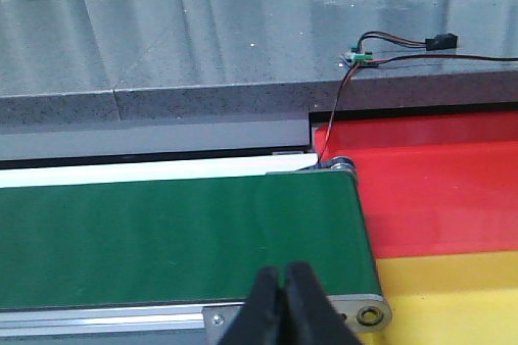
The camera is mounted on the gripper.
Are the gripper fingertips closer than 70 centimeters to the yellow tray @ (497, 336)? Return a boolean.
True
